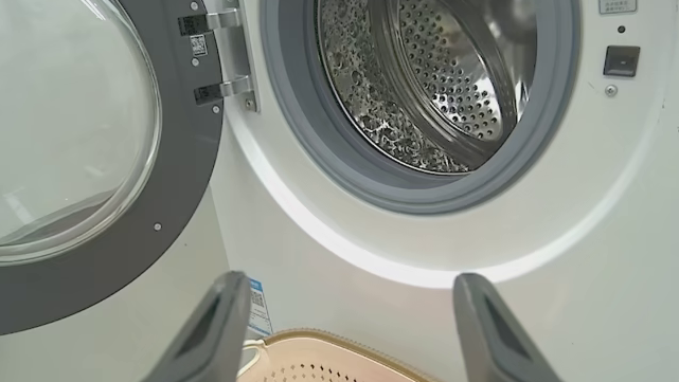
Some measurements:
Would the surface at column 76, row 21 be farther from the viewpoint than the surface at column 675, row 243? yes
What's the camera's distance to the surface at column 647, row 331 in inches? 16.1 inches
what's the real distance the surface at column 307, row 157 to the surface at column 470, row 18
Give it in inches. 13.0 inches
How long would a straight line from the surface at column 647, row 331 to the surface at column 104, row 366 be in inches? 28.4 inches
At what distance from the camera does the surface at column 470, row 18 appear in inches? 29.2 inches
What is the depth value of the surface at column 165, row 262 in inches? 40.7 inches
What's the depth of the surface at column 307, row 157 in this frame in inches? 23.2 inches
